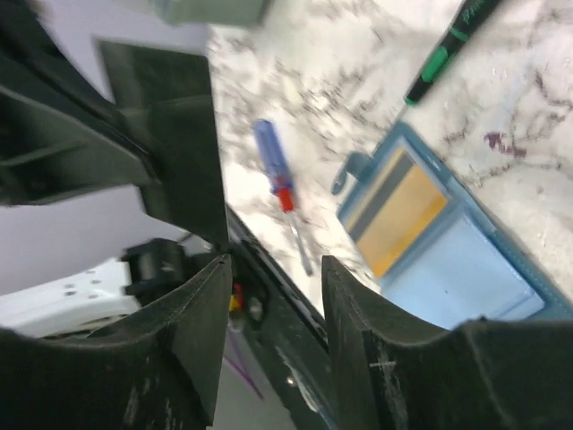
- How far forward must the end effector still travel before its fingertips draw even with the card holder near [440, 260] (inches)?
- Roughly 1.6in
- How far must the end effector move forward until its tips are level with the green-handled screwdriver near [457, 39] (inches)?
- Roughly 5.0in
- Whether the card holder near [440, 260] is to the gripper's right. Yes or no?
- Yes
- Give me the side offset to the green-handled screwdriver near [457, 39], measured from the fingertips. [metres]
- Right 0.104m
